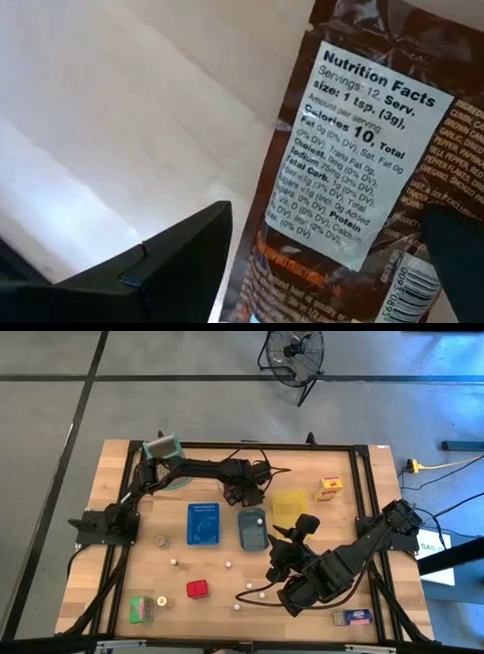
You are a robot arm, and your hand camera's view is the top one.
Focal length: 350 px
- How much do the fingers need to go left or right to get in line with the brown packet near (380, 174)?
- Should be 1.4 cm right.
